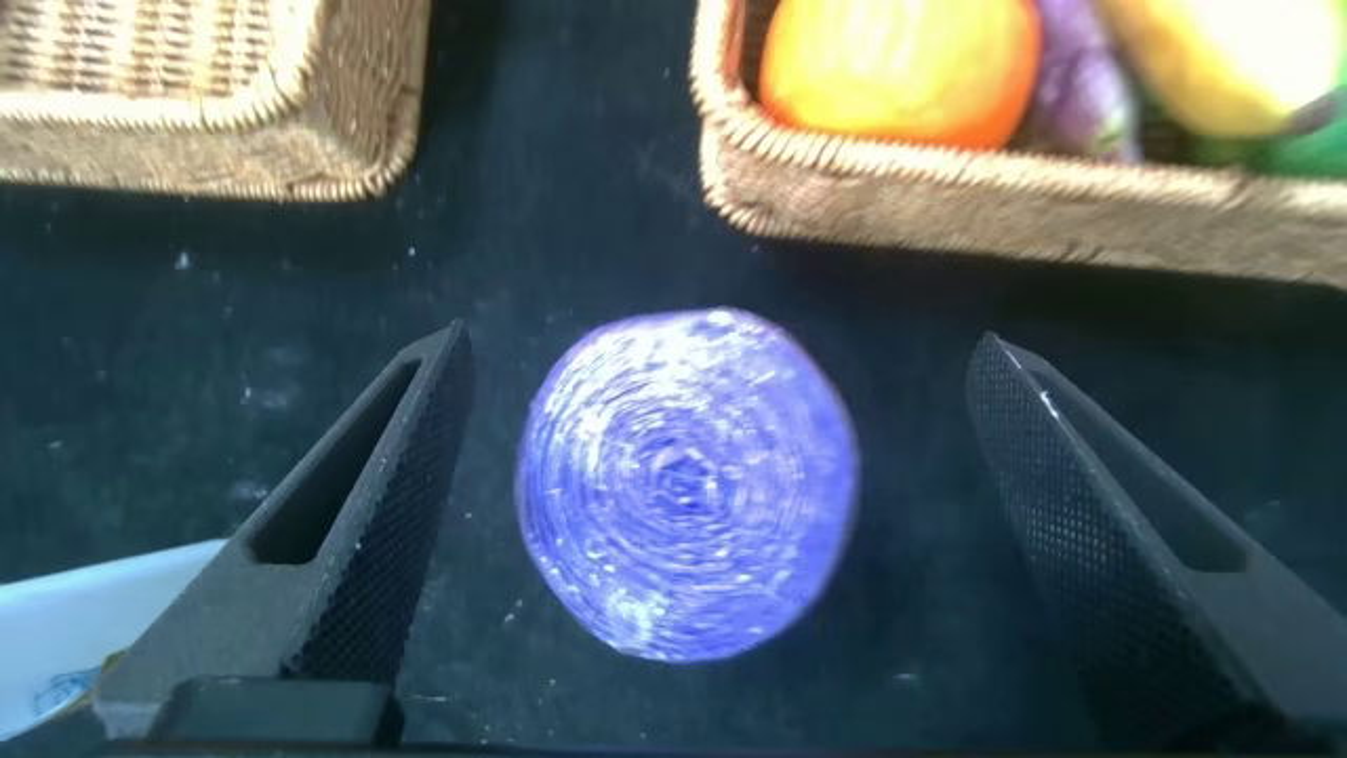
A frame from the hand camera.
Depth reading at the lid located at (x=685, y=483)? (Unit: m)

Somewhere near 0.120 meters.

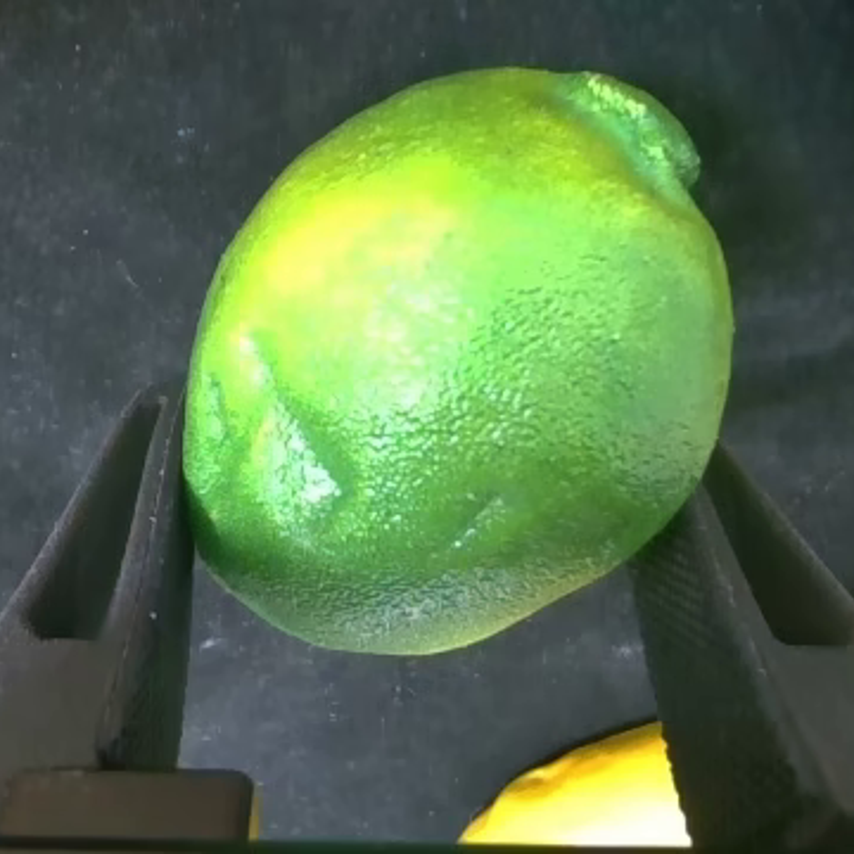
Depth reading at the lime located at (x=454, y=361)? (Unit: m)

Somewhere near 0.080 meters.

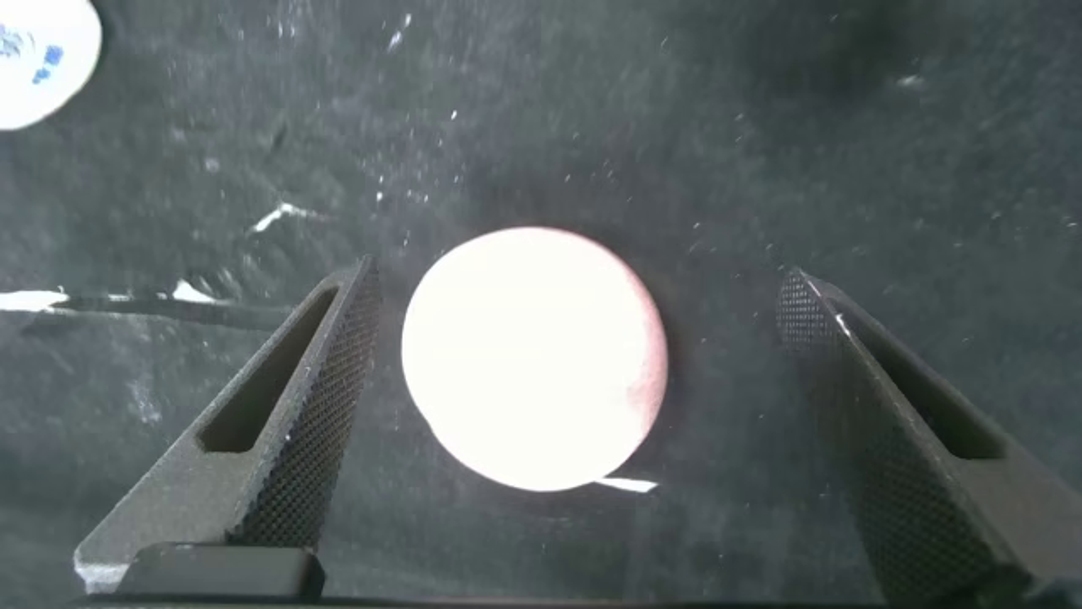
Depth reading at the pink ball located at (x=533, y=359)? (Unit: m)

Somewhere near 0.122 meters.

